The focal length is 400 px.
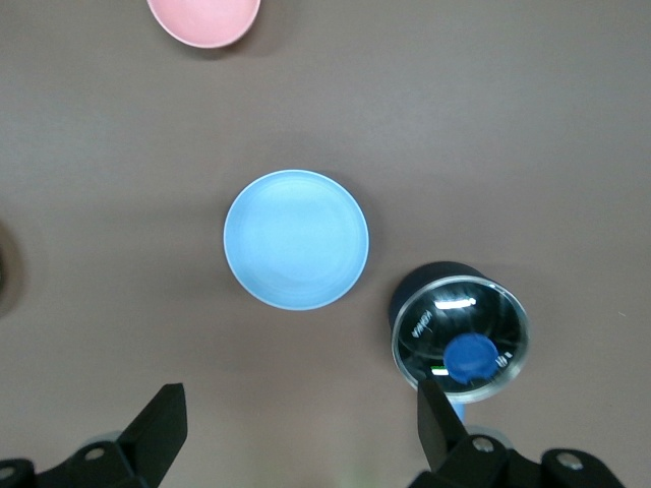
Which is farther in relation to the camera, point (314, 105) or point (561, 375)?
point (561, 375)

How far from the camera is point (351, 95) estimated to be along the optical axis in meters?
0.515

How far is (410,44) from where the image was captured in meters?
0.497

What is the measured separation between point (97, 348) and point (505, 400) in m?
0.646

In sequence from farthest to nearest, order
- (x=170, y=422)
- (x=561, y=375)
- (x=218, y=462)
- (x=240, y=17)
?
1. (x=218, y=462)
2. (x=561, y=375)
3. (x=240, y=17)
4. (x=170, y=422)

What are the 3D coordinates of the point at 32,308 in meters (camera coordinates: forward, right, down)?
(0.609, -0.462, 0.098)

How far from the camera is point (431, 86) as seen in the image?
0.507m

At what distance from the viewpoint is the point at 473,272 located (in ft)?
1.735

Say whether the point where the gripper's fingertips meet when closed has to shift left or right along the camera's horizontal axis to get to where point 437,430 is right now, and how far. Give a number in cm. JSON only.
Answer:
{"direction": "right", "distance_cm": 4.4}

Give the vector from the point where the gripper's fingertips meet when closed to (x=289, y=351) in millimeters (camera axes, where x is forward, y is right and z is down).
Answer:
(441, -49, 103)

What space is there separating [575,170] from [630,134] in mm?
78

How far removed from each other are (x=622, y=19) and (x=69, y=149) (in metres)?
0.741

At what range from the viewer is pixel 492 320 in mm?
497

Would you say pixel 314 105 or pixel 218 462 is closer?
pixel 314 105

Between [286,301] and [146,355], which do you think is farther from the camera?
[146,355]

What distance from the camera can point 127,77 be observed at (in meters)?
0.524

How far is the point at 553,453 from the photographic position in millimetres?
100

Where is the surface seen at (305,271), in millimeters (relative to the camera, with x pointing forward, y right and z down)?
(571, -32, 38)

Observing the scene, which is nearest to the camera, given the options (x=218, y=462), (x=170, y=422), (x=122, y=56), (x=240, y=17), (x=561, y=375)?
(x=170, y=422)

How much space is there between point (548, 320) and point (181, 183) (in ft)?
1.858

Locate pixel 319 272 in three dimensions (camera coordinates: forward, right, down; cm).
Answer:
(57.0, -1.2, 4.0)

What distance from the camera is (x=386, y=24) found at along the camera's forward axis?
1.617 ft

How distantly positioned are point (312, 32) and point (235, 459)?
0.664m

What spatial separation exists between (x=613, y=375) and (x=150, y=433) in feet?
2.256

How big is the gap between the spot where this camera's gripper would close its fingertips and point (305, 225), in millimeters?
401

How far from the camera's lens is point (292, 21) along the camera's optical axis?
498 millimetres

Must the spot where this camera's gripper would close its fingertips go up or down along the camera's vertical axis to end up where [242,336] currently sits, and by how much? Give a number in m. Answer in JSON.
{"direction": "down", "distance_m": 0.079}
